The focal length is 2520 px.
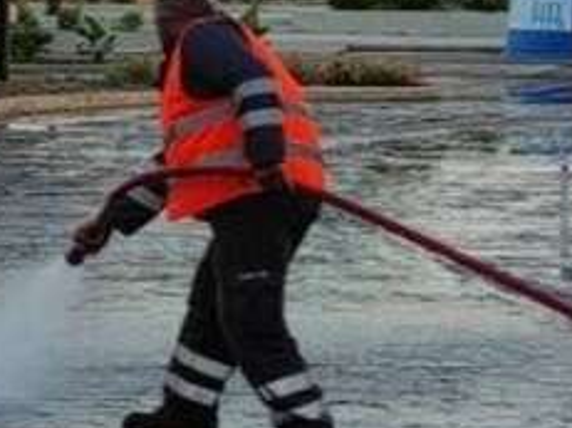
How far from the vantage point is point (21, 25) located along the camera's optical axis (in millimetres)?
41409

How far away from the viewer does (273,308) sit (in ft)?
26.5

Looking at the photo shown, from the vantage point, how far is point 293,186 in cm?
801

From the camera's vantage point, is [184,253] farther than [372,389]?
Yes

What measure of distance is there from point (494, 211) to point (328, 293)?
15.5 feet

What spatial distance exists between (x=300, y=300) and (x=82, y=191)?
6.66 metres

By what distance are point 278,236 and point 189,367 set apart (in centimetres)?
70

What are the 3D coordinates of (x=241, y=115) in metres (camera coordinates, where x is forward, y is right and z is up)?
(7.94, -0.14, 0.31)

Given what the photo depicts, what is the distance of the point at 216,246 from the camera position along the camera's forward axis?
8.19 m

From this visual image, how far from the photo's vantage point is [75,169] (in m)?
21.5

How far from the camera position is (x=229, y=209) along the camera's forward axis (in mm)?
8091

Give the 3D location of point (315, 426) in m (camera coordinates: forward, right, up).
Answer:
(7.99, 0.09, -0.67)

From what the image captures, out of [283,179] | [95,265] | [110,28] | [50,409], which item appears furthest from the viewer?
[110,28]

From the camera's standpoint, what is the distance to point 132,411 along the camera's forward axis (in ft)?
30.4

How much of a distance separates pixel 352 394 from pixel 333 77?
84.8 ft

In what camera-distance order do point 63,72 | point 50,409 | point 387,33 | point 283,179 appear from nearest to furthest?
point 283,179, point 50,409, point 63,72, point 387,33

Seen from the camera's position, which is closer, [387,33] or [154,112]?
[154,112]

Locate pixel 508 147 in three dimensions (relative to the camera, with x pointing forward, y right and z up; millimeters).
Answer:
(24497, 2146, 643)

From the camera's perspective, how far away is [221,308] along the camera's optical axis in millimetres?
8151

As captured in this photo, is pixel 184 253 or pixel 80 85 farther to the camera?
pixel 80 85

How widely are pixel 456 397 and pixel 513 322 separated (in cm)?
228

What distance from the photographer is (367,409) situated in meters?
9.47

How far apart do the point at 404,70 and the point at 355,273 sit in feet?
73.1
